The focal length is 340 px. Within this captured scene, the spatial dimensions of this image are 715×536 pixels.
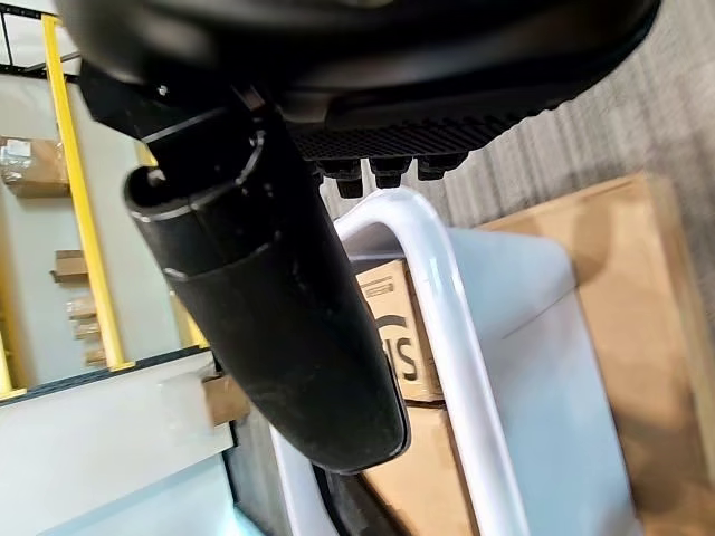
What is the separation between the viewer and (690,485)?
36.9 cm

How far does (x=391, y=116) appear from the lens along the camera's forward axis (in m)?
0.061

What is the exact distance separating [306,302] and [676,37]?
66.8cm

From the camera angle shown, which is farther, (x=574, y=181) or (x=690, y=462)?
(x=574, y=181)

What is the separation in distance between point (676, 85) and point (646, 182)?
20.1cm

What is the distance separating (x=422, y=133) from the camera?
7.2 centimetres

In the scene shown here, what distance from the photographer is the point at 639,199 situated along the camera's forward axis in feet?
1.231

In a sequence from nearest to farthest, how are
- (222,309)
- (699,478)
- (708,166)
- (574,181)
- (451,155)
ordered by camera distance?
(222,309) < (451,155) < (699,478) < (708,166) < (574,181)

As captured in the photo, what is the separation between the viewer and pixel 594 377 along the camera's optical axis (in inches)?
16.29

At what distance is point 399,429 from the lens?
0.311 feet

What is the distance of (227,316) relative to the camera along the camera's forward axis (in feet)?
0.209

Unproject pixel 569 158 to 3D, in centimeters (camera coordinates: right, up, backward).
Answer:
(35.4, 19.8, -56.4)

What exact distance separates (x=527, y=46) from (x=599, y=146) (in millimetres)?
628

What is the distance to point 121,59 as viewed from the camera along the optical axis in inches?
1.76

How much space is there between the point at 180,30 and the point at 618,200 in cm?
47.9

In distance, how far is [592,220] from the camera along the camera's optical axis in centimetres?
41.2

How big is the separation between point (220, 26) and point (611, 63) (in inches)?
2.13

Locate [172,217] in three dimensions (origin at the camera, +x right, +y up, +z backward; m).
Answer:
(-0.028, 0.009, -0.052)

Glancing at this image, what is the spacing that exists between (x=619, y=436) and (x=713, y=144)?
1.305 ft

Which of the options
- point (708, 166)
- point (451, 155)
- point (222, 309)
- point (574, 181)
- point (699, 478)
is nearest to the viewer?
point (222, 309)

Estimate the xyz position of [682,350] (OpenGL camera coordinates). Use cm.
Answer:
(35.4, -7.9, -36.5)

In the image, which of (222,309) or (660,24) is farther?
(660,24)

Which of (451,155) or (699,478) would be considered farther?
(699,478)
